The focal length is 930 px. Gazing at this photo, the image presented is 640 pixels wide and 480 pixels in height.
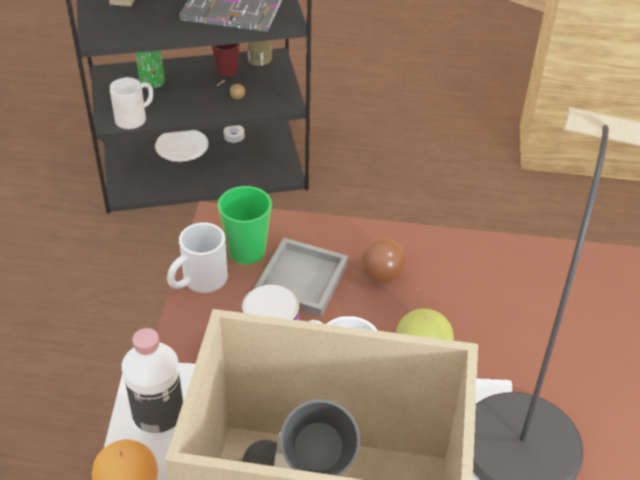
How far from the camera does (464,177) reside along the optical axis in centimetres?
267.0

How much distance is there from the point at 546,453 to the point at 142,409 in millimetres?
506

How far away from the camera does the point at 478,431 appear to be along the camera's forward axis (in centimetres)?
118.5

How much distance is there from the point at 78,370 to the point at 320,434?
4.039ft

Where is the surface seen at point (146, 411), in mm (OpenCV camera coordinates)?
(-214, 211, 1144)

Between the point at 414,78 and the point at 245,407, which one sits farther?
the point at 414,78

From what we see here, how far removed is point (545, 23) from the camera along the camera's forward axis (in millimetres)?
2518

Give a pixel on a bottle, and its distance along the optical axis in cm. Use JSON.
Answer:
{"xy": [153, 386], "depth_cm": 110.9}

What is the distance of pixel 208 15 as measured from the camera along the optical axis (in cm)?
227.2

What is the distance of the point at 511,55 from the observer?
3.127 m

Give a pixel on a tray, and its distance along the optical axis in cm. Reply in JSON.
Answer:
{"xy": [305, 273], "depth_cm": 139.8}

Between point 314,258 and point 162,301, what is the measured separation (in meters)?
0.973

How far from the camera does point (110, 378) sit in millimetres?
2136

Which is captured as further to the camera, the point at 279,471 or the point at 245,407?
the point at 245,407

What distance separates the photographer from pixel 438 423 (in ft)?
3.686

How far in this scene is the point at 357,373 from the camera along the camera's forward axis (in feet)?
3.543

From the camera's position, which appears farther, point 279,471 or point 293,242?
point 293,242

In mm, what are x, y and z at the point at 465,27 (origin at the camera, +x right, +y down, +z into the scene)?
(509, -743, 3247)

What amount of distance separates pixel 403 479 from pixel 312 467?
159mm
